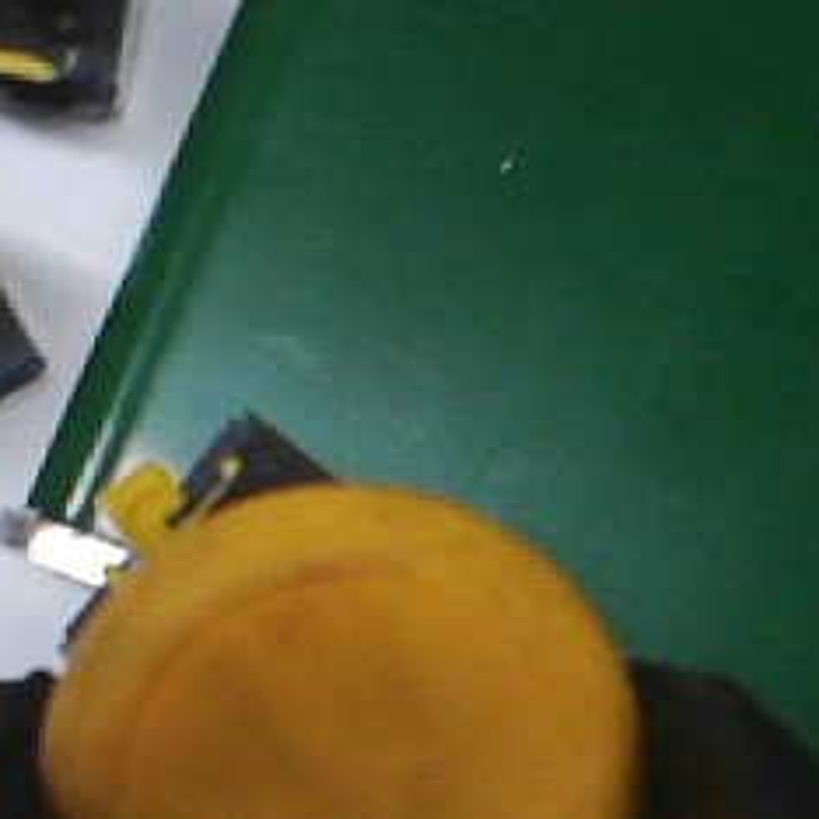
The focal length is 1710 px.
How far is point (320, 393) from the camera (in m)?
0.225
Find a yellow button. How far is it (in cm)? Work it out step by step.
Pixel: (344, 771)
Edges: (50, 792), (638, 792)
Size in the image = 638 - 50 = 588 px
True size ≈ 3.8 cm
Depth = focal length * true size / size in the image = 1710 * 3.8 / 588 = 11.1 cm
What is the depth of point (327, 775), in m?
0.106
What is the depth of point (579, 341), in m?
0.228
